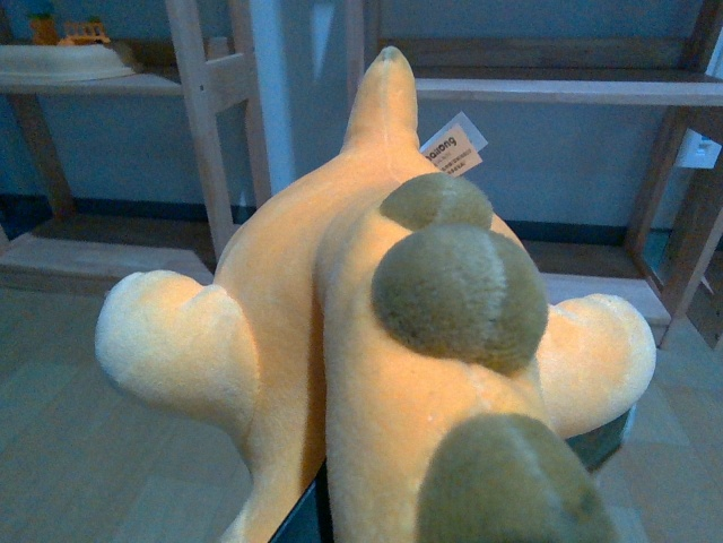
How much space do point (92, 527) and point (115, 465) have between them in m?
0.096

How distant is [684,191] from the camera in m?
1.017

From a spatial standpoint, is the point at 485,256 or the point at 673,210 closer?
the point at 485,256

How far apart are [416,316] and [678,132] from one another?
111.5 cm

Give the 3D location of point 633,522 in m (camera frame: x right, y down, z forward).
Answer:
(0.377, 0.341, 0.618)

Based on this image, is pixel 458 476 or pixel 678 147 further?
pixel 678 147

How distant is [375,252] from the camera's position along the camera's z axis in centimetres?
7.4

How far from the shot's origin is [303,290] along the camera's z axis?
118 mm

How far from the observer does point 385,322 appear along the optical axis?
0.065 meters

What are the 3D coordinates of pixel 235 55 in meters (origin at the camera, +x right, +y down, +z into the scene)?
(-0.239, -0.418, 0.847)

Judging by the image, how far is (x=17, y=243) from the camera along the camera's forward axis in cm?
116.5

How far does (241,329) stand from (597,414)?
0.357 ft

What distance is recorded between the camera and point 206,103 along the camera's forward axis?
755 mm

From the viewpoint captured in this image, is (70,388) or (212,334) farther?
(70,388)

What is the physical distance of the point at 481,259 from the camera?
61 mm

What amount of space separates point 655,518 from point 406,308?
29.85 inches

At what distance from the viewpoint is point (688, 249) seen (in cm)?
88.6
